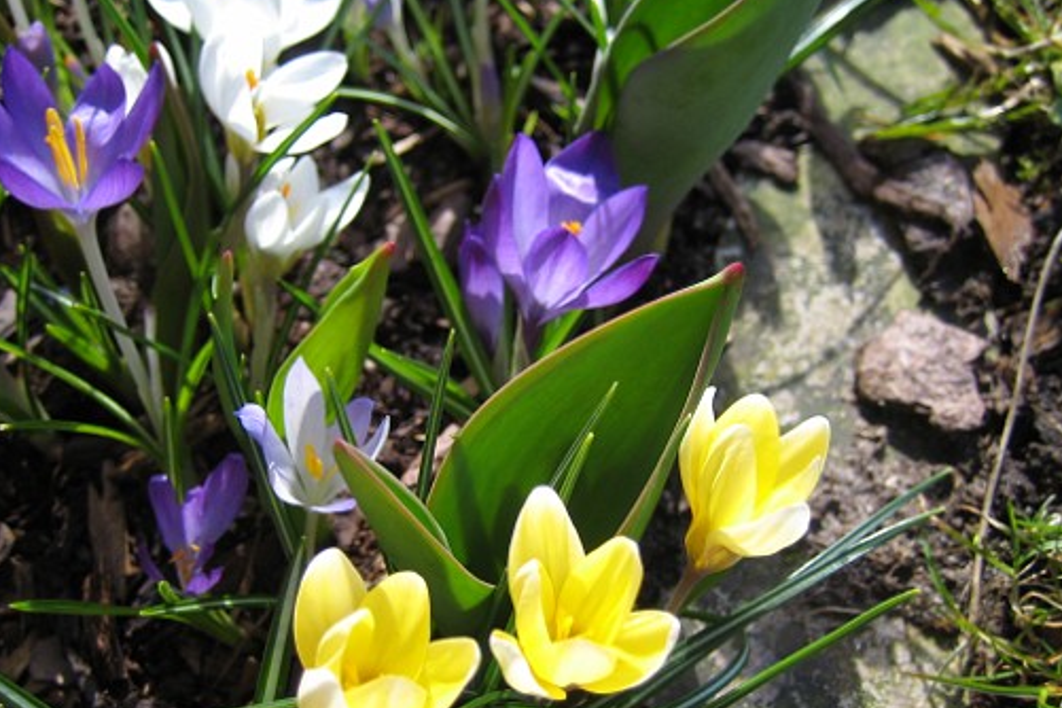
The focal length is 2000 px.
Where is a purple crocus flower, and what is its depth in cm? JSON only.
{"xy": [552, 238], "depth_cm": 48.4}
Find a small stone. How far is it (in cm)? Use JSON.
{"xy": [925, 372], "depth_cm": 58.9}
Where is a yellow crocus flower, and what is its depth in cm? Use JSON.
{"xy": [575, 609], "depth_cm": 43.1}
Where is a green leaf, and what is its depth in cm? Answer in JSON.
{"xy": [564, 414], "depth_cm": 46.9}
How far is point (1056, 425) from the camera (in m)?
0.583
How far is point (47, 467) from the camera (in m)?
0.582
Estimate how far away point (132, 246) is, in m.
0.609
